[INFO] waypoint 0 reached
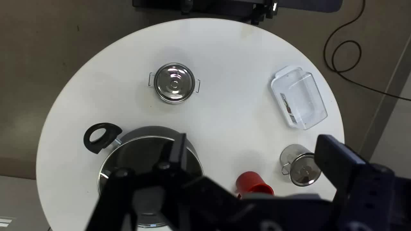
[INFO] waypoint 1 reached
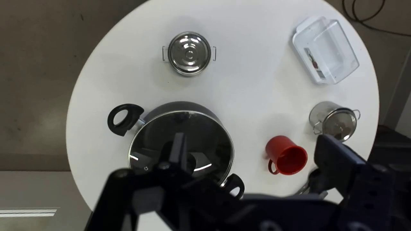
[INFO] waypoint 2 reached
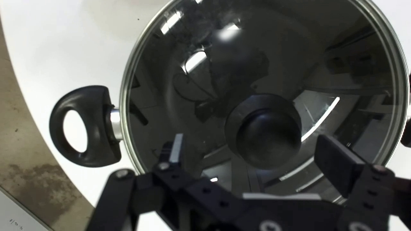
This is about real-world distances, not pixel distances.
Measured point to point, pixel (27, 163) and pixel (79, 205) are 35 centimeters apart.
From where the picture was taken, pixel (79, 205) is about 131 centimeters away.
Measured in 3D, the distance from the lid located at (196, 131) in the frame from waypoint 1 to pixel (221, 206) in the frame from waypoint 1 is 53 centimeters.
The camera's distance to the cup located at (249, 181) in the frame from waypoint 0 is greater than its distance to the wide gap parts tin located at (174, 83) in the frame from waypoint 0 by 10 centimeters.
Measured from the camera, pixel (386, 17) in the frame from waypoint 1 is 137 centimeters away.
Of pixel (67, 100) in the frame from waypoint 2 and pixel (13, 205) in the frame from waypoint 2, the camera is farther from pixel (13, 205) in the frame from waypoint 2.
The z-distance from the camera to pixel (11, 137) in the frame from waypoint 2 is 120 centimeters.
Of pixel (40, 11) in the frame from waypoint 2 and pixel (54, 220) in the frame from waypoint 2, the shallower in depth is pixel (40, 11) in the frame from waypoint 2.
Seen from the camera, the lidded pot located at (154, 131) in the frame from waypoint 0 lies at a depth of 59 centimeters.
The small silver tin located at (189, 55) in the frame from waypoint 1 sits 55 centimeters from the camera.
